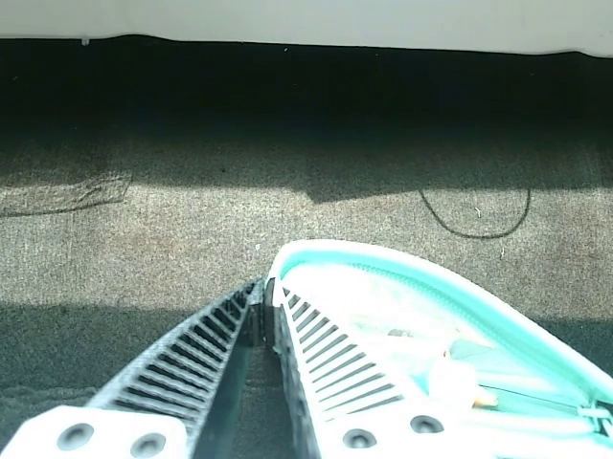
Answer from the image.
<question>depth of the surface at (286, 207)
a) 108.5cm
b) 223.3cm
c) 25.6cm
d) 52.7cm</question>
<answer>c</answer>
<question>the depth at the surface at (156, 62)?
a) 35.5cm
b) 24.9cm</question>
<answer>b</answer>
<question>how far away is the surface at (292, 341) from the camera in this shot
a) 11.0cm
b) 85.2cm
c) 43.0cm
d) 21.7cm</question>
<answer>a</answer>
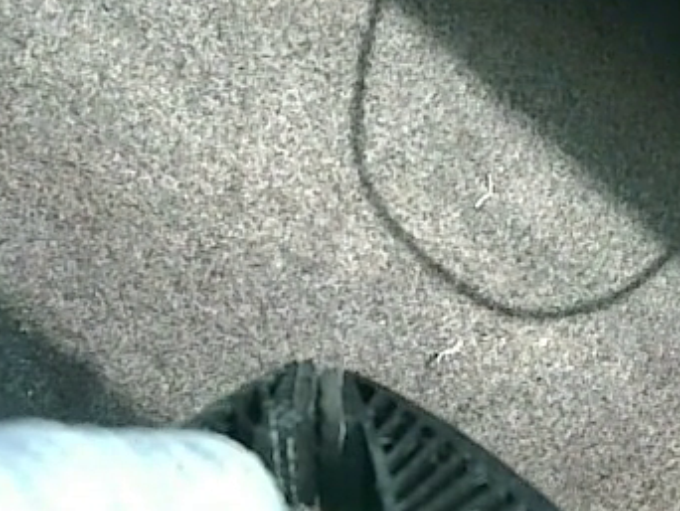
<question>depth of the surface at (8, 366)
a) 58.3cm
b) 16.9cm
c) 31.4cm</question>
<answer>b</answer>
<question>the depth at the surface at (527, 80)?
a) 11.2cm
b) 19.1cm</question>
<answer>b</answer>
<question>how far away is the surface at (414, 333) from the camera in this shot
a) 53.8cm
b) 11.0cm
c) 18.7cm
d) 31.7cm</question>
<answer>c</answer>
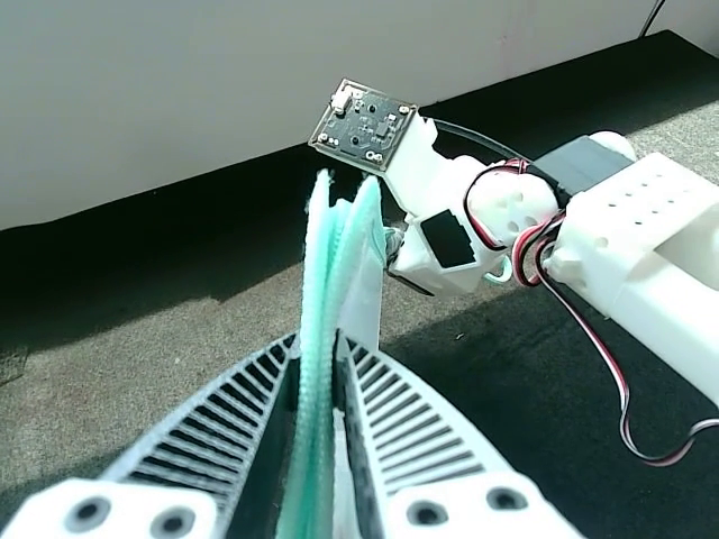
<question>depth of the white wall at (170, 91)
a) 270.9cm
b) 42.0cm
c) 145.6cm
d) 78.2cm</question>
<answer>b</answer>
<question>the depth at the surface at (88, 216)?
a) 98.2cm
b) 48.8cm</question>
<answer>b</answer>
<question>how far away is the surface at (87, 109) from the camera in this shot
a) 11.1cm
b) 40.2cm
c) 5.9cm
d) 21.2cm</question>
<answer>b</answer>
